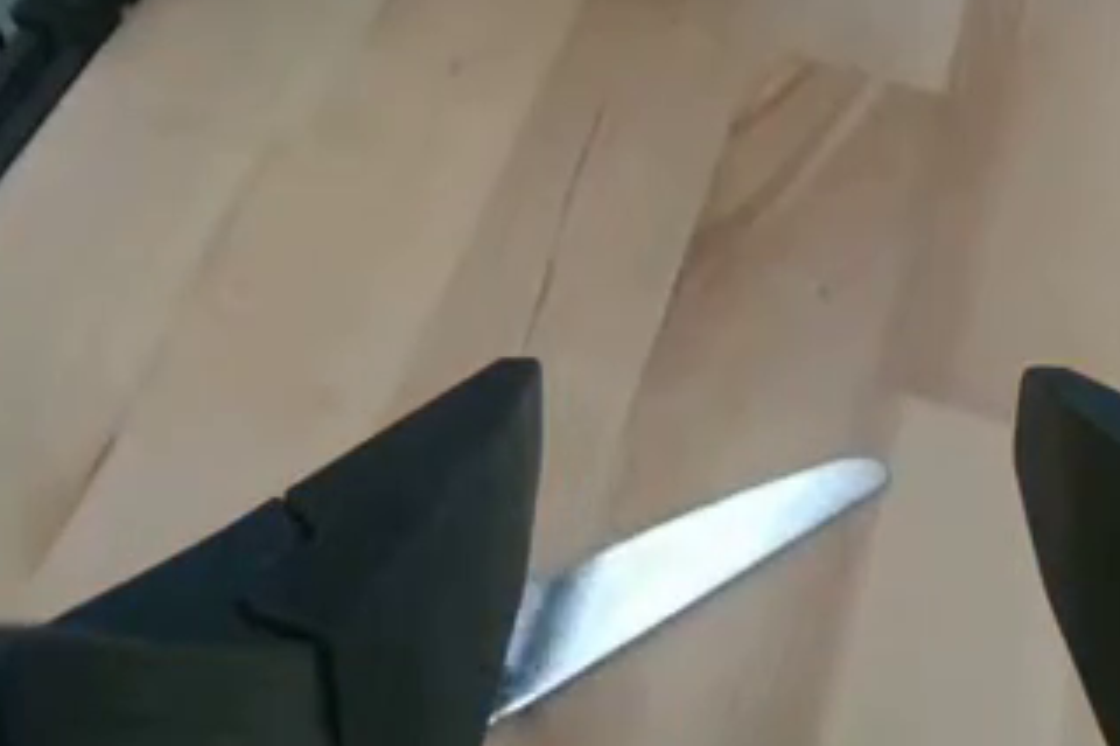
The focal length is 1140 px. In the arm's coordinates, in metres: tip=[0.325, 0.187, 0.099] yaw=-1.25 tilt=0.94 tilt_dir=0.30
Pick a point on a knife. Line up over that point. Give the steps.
Knife: at (589, 607)
Spot straight below the gripper: (734, 654)
Gap right in the picture ~ -0.026 m
Gap up in the picture ~ 0.008 m
Picture right, in the arm's axes = (cos(yaw), sin(yaw)) = (cos(-1.25), sin(-1.25)) = (0.315, -0.949)
Picture up, in the arm's axes = (-sin(yaw), cos(yaw)) = (0.949, 0.315)
Move = gap right * picture right + gap up * picture up = -0.026 * (0.315, -0.949) + 0.008 * (0.949, 0.315) = (-0.001, 0.027) m
Target = tip + move = (0.325, 0.187) + (-0.001, 0.027) = (0.324, 0.214) m
Distance to move = sqrt((-0.001)**2 + 0.027**2) = 0.027 m
Lined up before the move (within 0.02 m)? 0.027 >= 0.02, so no
